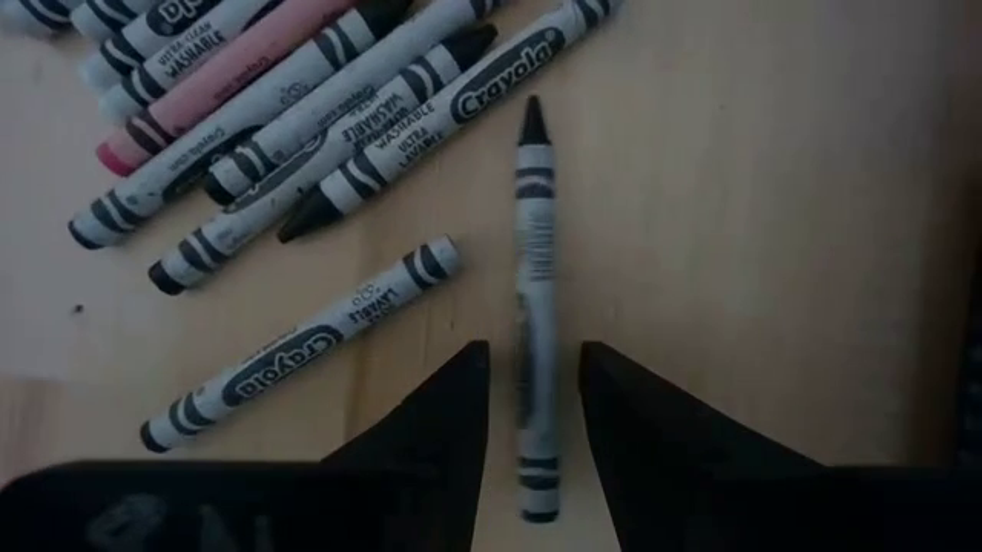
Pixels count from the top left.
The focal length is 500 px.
1. Listing them right to left as the camera sees them, which should I name first, the grey crayon near (431,262) or the grey-silver crayon near (164,178)?
A) the grey crayon B) the grey-silver crayon
A)
2. If this photo were mirrored side-to-side, on which side of centre would the grey-silver crayon near (164,178) be: left or right?
A) left B) right
B)
